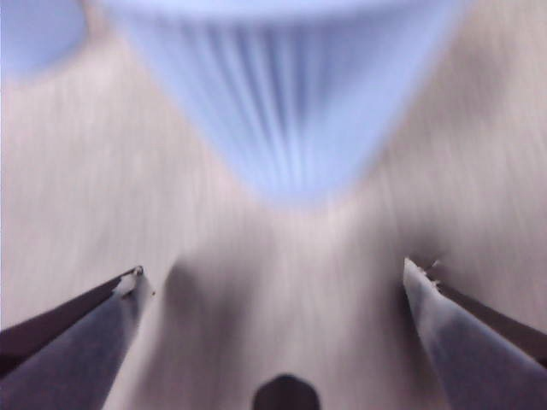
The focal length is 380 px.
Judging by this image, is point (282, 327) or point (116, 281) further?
point (282, 327)

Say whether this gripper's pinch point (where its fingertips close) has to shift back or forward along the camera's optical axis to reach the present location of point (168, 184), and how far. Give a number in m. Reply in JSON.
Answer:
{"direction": "forward", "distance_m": 0.025}

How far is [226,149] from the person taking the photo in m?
0.109

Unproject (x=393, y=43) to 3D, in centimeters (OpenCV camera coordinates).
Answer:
(1.8, -2.6, 6.3)

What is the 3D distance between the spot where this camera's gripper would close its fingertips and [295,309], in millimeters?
13

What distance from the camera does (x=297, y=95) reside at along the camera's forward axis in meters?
0.073

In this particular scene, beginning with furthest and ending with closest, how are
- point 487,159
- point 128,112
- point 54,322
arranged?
point 128,112
point 487,159
point 54,322

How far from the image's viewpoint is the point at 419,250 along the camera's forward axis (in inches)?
5.52

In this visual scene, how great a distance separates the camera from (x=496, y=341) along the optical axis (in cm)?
8.9

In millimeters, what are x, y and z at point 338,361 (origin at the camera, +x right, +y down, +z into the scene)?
(19, 53, 129)

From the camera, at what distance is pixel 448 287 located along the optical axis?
117 millimetres

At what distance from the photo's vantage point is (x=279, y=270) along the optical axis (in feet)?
0.465

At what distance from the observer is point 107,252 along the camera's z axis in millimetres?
150

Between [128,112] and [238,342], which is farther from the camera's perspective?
[128,112]

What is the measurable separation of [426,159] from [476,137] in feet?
0.074

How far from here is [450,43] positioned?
17.4 cm

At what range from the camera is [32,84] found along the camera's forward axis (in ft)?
0.604

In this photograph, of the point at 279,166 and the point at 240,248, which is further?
the point at 240,248

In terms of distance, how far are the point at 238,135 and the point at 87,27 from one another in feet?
0.466

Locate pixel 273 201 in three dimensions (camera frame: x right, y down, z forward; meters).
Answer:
(-0.003, -0.001, 0.152)

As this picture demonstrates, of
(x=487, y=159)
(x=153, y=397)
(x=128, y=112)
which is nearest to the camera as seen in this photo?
(x=153, y=397)

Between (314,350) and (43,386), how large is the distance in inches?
3.16

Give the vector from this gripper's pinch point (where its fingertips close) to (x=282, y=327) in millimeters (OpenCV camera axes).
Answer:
(1, 17, 1)

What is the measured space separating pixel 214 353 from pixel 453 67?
153mm

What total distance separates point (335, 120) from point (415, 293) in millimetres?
71

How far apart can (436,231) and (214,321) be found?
87mm

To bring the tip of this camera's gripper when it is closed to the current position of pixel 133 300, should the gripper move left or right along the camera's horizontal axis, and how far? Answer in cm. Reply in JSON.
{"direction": "left", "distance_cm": 4.4}
